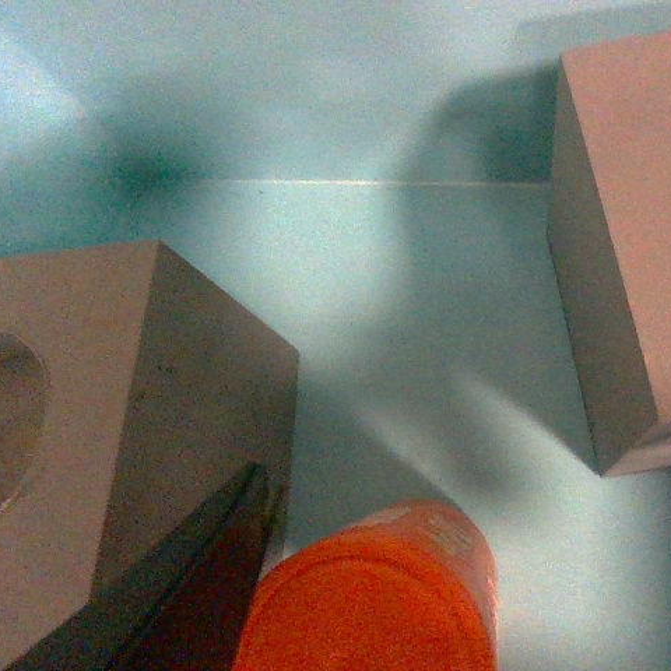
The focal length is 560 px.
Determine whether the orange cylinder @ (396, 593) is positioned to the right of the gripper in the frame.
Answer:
No
